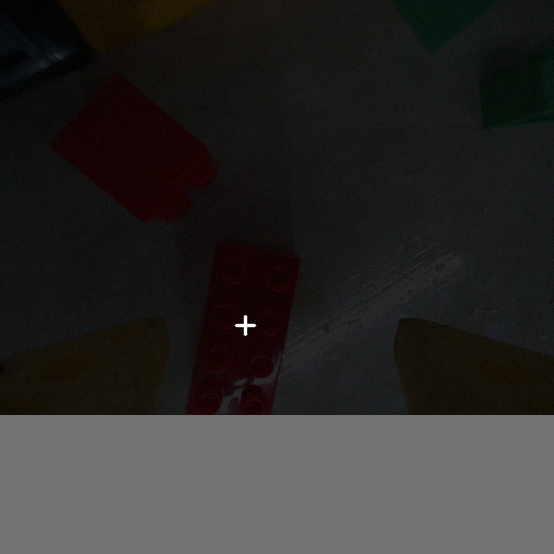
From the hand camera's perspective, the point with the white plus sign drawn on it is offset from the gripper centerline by 1 inch down.
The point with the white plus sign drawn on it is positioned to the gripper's left.
